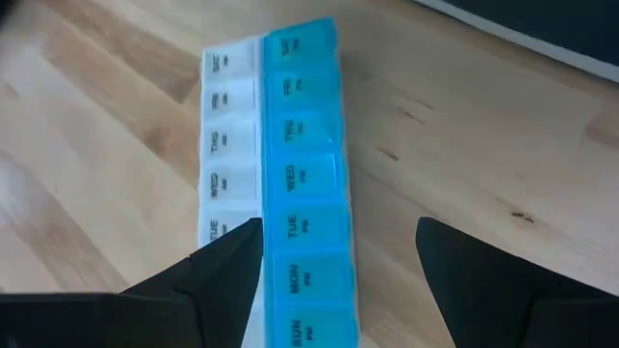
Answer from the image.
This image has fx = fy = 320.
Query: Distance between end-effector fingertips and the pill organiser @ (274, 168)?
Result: 7.8 cm.
